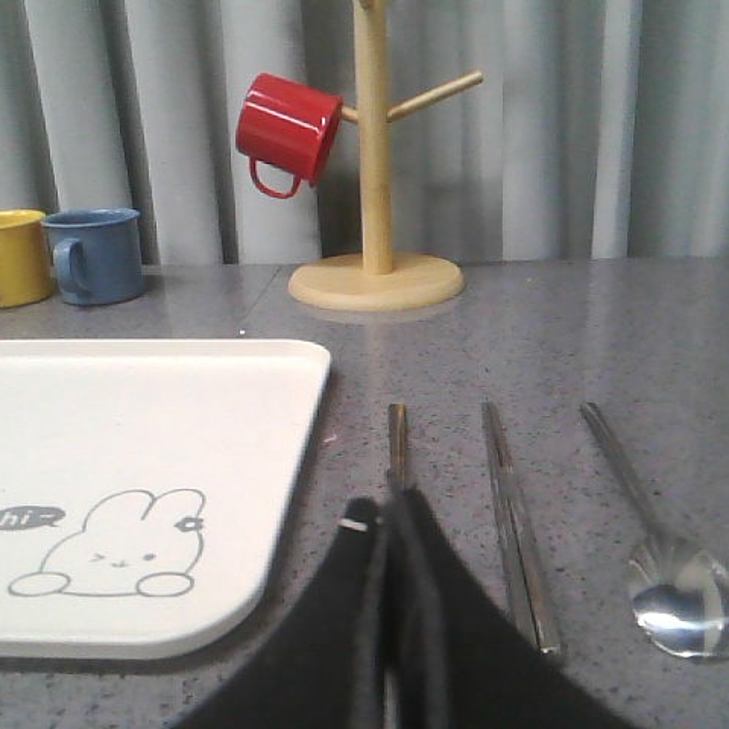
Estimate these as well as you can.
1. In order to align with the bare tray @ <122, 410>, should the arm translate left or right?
left
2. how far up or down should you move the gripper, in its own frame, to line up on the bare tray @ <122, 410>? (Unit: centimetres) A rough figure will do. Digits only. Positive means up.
-11
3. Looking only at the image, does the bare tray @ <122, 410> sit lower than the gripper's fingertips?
no
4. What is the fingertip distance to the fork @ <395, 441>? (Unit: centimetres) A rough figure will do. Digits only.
26
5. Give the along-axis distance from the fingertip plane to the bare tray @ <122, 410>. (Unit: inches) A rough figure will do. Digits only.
11
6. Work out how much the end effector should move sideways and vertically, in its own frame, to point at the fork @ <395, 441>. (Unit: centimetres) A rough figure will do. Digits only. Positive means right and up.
1, -10
